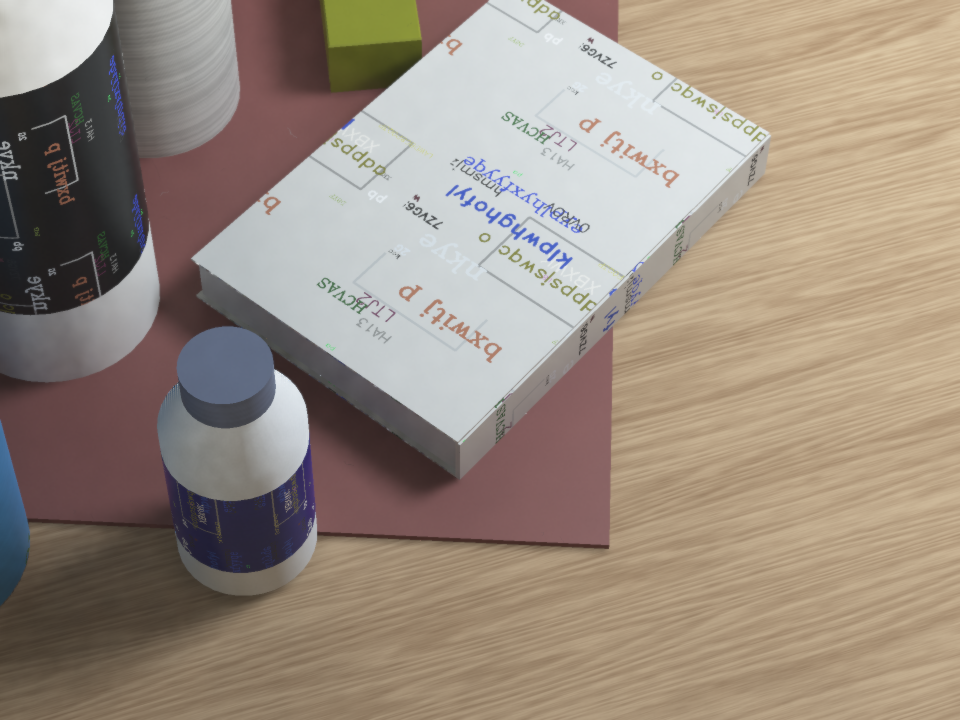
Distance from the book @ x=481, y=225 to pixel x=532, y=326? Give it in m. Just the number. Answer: 0.050
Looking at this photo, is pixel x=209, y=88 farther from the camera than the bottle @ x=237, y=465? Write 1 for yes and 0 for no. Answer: 1
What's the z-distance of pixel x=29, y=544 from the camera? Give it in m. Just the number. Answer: 0.793
